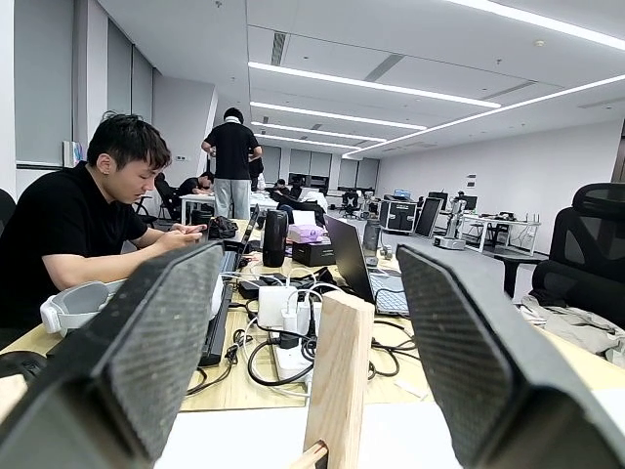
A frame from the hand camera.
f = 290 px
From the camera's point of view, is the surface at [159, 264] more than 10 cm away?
No
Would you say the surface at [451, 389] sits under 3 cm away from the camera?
No
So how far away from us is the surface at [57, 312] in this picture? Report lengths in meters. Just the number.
0.515
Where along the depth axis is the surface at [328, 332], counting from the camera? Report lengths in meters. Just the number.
0.215
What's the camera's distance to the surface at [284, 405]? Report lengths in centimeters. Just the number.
44.6
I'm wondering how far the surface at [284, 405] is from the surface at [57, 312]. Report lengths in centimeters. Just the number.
42.6
